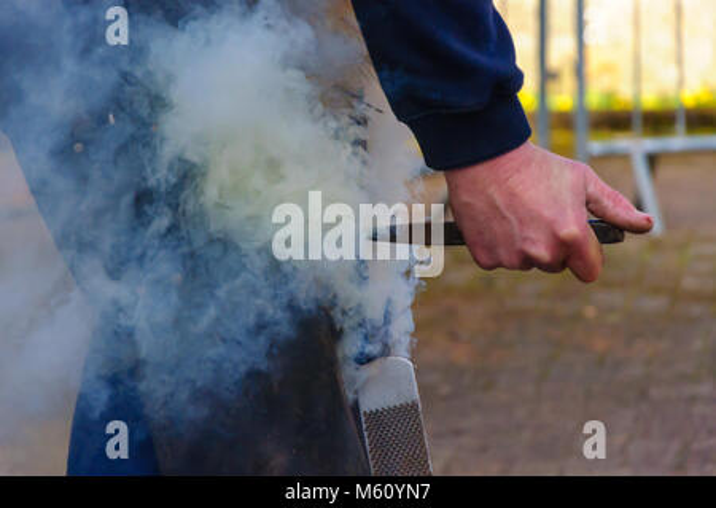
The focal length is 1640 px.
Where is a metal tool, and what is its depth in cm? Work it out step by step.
Position in the image: (459, 238)
Edges: (373, 234), (621, 231)
Size in pixels = √((621 - 373)² + (234 - 231)²) = 248 px
Actual size ≈ 20.5 cm
Depth = focal length · actual size / size in pixels = 1640 · 20.5 / 248 = 135.6 cm
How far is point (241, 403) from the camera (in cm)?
141.4
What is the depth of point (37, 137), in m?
1.480
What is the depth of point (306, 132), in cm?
141.4
